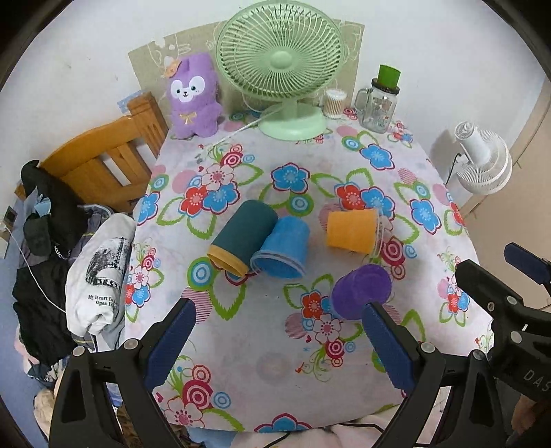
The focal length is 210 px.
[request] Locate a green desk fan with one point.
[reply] column 281, row 65
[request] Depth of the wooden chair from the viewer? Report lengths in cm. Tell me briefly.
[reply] From the viewpoint of this photo, the wooden chair is 54.5 centimetres away.
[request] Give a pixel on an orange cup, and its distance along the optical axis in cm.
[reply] column 351, row 232, 28.5 centimetres
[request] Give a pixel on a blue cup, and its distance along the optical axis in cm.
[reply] column 282, row 252, 25.7 centimetres
